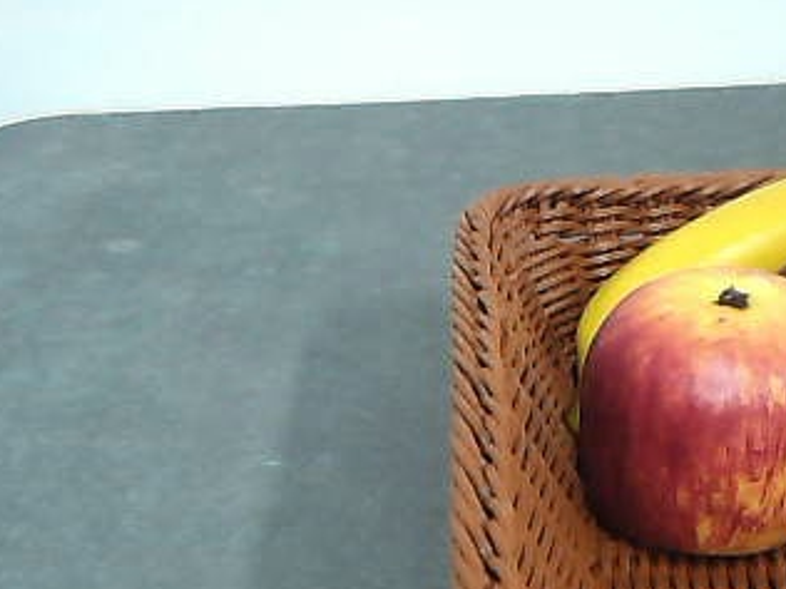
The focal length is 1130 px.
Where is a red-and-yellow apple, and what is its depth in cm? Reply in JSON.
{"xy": [720, 386], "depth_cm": 27.0}
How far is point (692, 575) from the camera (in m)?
0.303
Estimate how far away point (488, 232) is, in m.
0.361
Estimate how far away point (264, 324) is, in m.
0.458
